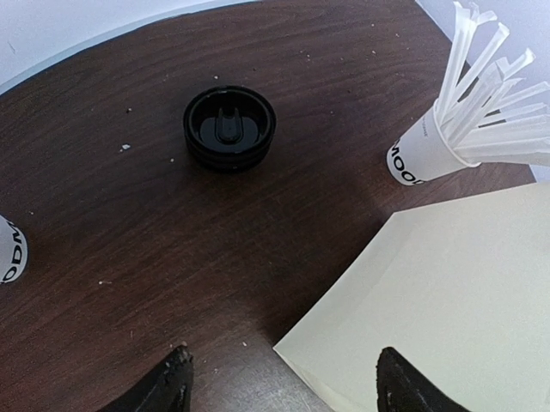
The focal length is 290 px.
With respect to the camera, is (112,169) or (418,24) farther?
(418,24)

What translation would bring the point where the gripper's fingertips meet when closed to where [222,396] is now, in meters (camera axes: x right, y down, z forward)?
(-0.061, 0.125, 0.149)

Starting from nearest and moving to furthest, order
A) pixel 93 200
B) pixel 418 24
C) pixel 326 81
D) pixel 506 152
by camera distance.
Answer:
pixel 506 152
pixel 93 200
pixel 326 81
pixel 418 24

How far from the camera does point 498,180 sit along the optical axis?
0.455 meters

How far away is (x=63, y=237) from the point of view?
0.231 metres

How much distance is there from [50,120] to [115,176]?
4.76 inches

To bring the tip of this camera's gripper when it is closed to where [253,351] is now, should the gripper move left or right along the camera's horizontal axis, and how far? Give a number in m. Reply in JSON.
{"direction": "left", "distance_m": 0.030}

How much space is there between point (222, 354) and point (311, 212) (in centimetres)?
17.6

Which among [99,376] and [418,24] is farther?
[418,24]

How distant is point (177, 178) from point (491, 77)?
0.297m

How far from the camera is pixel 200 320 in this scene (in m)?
0.256

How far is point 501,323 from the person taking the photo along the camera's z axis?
10.7cm

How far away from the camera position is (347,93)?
1.241 ft

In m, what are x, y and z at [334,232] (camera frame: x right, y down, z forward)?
(0.058, 0.019, 0.319)

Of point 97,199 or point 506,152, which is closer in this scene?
point 506,152

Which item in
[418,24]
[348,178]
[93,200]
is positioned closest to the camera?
[93,200]

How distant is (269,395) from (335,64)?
43.8cm

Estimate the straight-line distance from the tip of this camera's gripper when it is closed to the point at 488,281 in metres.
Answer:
0.124

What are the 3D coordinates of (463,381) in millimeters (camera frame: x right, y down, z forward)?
(82, 75, 98)

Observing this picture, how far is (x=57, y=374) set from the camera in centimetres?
19.6

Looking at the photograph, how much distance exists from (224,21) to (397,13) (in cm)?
40.6

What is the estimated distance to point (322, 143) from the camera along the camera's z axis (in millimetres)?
343

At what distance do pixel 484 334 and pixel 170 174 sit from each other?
29.1 cm

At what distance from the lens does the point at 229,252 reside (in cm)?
28.0

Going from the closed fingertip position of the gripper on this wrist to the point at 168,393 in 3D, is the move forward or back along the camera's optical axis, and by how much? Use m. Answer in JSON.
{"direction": "back", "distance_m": 0.023}

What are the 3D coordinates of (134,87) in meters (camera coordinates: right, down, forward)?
(-0.175, -0.151, 0.288)

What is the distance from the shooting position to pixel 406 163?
332 mm
